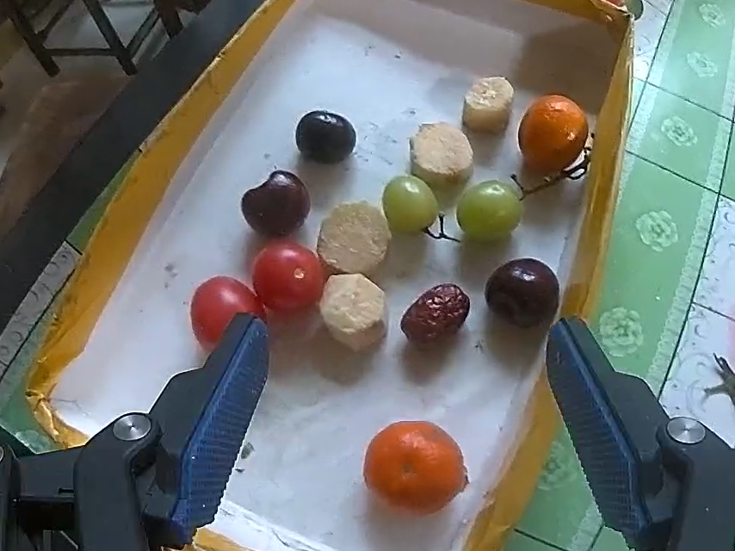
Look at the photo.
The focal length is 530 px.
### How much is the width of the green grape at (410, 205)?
2.3 cm.

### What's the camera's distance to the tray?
29.3 cm.

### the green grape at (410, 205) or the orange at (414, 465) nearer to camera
The orange.

